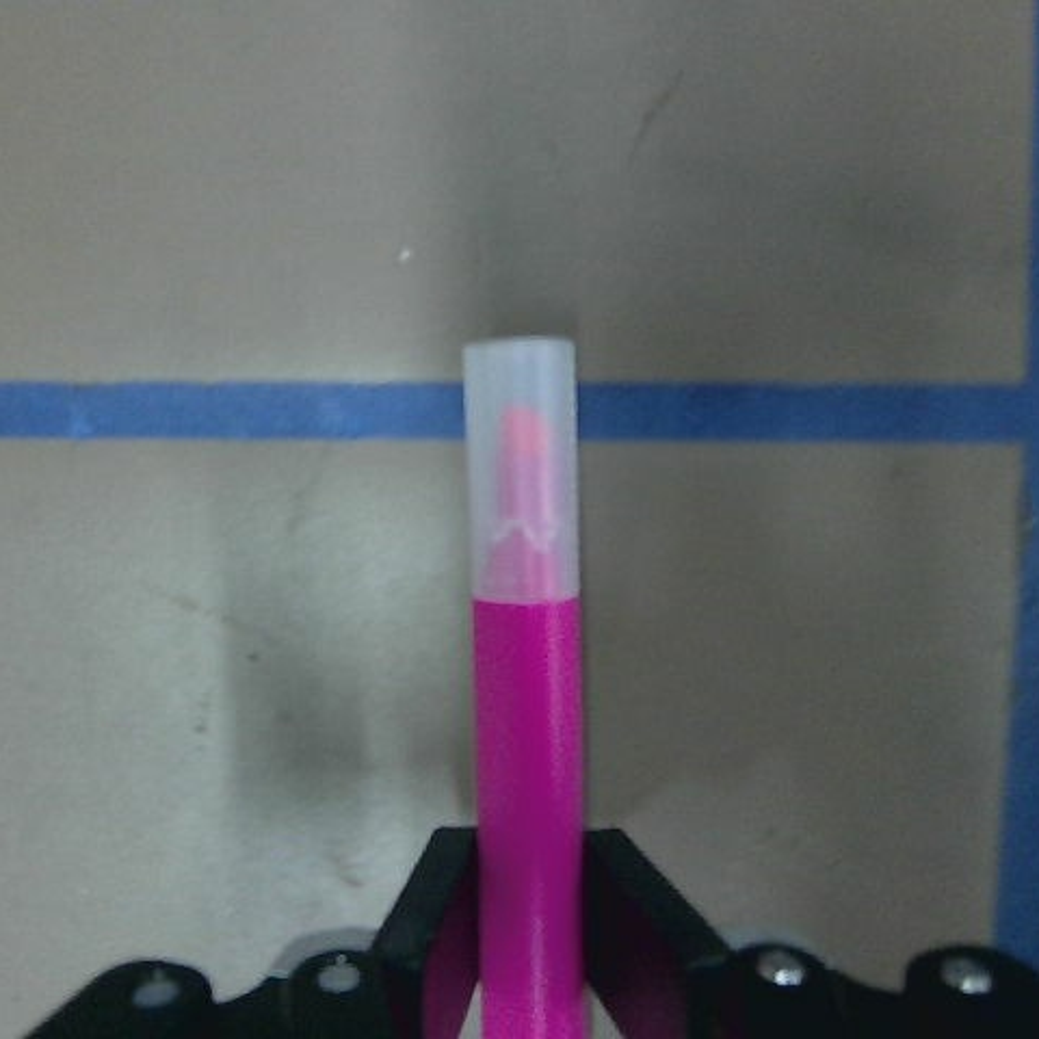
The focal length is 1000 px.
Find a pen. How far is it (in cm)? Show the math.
Location: (518, 379)
Opposite edges: (477, 690), (578, 688)
Apparent size = sqrt((578 - 477)^2 + (690 - 688)^2) = 101 px
True size: about 1.5 cm
Depth = focal length * true size / apparent size = 1000 * 1.5 / 101 = 14.9 cm
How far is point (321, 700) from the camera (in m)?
0.180
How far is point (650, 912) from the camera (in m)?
0.125
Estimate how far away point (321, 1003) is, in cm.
10.4
